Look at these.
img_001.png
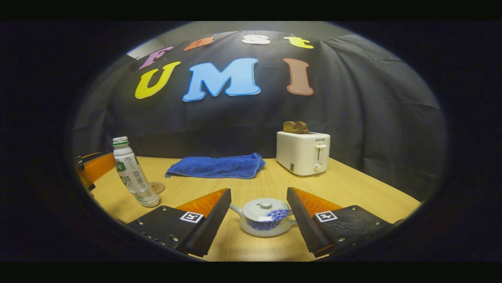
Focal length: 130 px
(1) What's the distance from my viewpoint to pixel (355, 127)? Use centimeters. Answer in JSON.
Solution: {"answer_cm": 46.0}
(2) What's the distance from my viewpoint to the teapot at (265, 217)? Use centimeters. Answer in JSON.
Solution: {"answer_cm": 12.6}
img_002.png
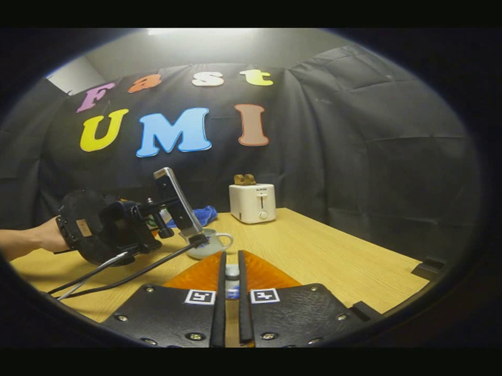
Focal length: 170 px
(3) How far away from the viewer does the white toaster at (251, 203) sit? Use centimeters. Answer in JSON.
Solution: {"answer_cm": 55.6}
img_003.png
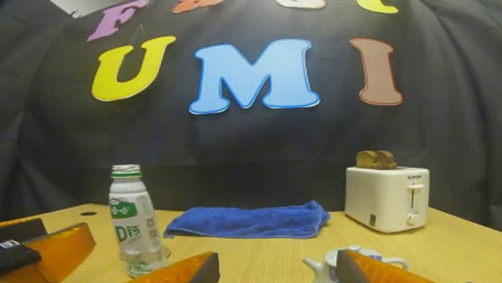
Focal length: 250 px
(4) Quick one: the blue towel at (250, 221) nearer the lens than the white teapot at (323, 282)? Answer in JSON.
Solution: {"answer": false}
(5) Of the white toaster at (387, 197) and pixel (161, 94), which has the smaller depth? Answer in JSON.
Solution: {"answer": "white toaster at (387, 197)"}
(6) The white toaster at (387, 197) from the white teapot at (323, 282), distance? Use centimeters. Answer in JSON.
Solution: {"answer_cm": 28.7}
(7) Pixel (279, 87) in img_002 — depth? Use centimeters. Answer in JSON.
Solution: {"answer_cm": 86.7}
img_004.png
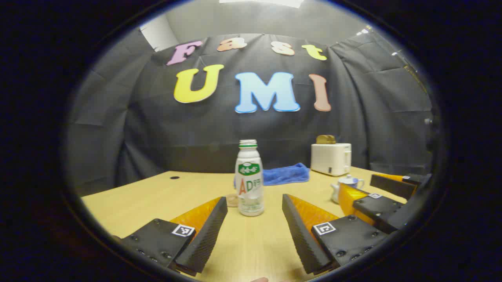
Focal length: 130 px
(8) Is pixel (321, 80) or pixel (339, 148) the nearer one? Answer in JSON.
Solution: {"answer": "pixel (339, 148)"}
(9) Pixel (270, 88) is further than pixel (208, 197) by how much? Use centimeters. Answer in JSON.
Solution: {"answer_cm": 31.3}
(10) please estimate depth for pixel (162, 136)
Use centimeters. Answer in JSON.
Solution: {"answer_cm": 70.3}
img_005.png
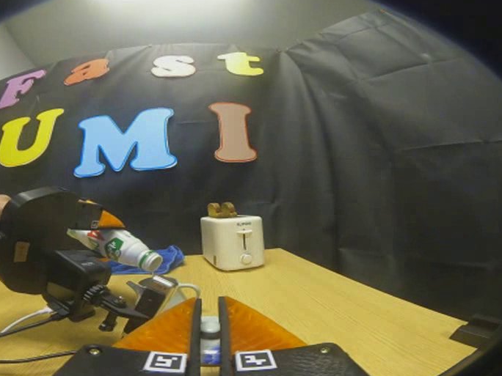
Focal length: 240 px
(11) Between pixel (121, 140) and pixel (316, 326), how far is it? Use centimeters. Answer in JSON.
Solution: {"answer_cm": 83.8}
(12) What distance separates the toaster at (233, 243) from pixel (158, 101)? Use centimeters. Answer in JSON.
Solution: {"answer_cm": 68.0}
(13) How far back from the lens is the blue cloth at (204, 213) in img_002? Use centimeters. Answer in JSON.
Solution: {"answer_cm": 62.6}
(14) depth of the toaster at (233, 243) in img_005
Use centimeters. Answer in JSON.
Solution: {"answer_cm": 54.6}
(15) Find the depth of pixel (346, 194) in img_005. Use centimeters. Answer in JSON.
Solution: {"answer_cm": 71.9}
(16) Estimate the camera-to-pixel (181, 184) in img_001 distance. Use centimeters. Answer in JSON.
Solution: {"answer_cm": 32.1}
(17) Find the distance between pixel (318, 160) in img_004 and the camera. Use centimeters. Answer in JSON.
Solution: {"answer_cm": 61.0}
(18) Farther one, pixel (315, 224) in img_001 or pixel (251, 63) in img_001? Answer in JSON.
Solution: {"answer": "pixel (251, 63) in img_001"}
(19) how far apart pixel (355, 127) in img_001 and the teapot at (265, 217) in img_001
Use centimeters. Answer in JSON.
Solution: {"answer_cm": 63.6}
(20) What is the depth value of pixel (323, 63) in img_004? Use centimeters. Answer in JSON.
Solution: {"answer_cm": 69.8}
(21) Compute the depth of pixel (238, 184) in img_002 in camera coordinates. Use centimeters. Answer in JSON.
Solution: {"answer_cm": 66.8}
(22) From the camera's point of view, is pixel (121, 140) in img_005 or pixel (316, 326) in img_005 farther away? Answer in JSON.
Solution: {"answer": "pixel (121, 140) in img_005"}
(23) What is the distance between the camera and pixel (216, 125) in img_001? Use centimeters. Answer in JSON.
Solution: {"answer_cm": 57.1}
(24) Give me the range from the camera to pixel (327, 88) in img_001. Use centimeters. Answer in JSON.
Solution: {"answer_cm": 54.0}
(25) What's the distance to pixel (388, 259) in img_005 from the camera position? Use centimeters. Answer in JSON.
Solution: {"answer_cm": 56.6}
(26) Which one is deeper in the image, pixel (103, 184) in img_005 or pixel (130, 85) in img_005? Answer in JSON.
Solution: {"answer": "pixel (130, 85) in img_005"}
